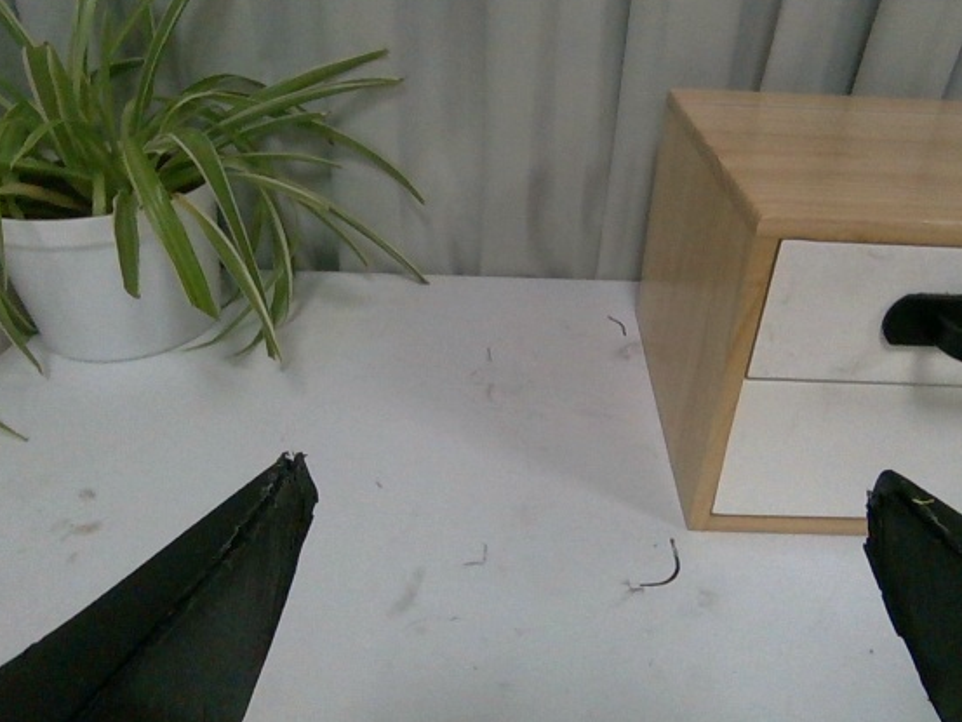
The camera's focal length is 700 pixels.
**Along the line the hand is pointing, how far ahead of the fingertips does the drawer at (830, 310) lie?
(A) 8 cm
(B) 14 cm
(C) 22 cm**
C

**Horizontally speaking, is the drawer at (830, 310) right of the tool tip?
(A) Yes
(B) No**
A

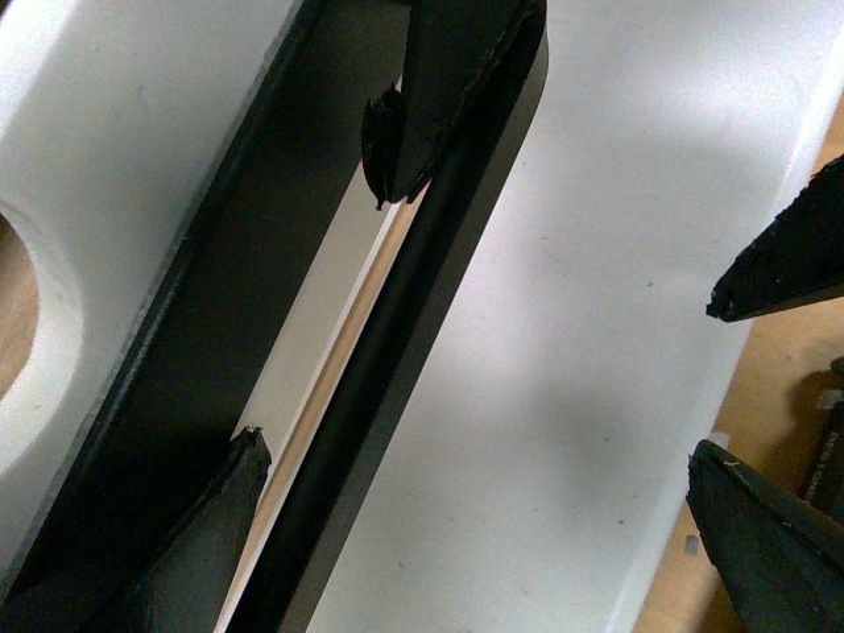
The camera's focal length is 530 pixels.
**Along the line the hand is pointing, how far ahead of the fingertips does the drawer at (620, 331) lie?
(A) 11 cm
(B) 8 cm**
A

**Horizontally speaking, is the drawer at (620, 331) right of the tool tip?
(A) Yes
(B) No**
A

